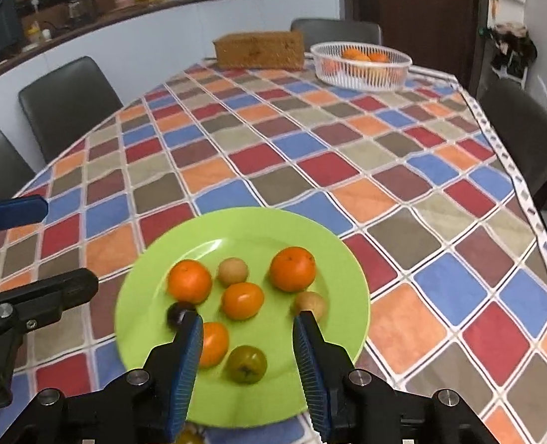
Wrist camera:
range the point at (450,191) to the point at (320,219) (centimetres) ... 20
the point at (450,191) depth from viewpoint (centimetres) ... 37
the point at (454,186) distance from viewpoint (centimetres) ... 38
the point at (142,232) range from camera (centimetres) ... 34
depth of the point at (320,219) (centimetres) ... 34
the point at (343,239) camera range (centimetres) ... 32
